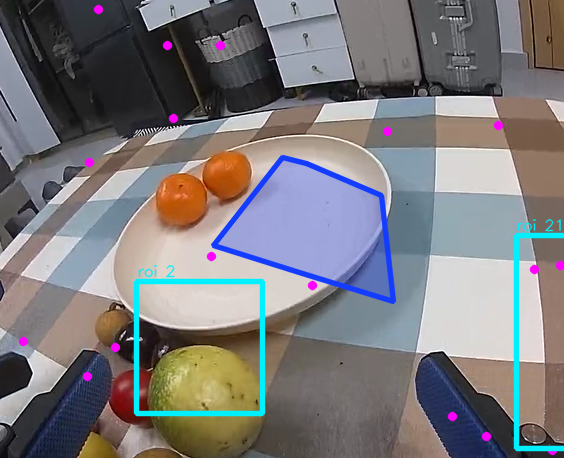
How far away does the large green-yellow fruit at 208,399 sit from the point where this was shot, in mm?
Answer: 139
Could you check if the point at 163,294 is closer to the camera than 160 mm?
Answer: No
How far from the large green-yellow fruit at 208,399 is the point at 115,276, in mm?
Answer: 152
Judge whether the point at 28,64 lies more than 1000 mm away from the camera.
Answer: Yes
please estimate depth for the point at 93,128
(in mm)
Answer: 2712
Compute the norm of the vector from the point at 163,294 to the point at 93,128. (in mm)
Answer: 2998
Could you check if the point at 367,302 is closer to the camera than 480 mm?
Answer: Yes
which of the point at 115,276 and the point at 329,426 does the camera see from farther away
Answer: point at 115,276
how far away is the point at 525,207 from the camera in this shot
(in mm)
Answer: 232
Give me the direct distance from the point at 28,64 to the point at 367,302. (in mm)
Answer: 3450
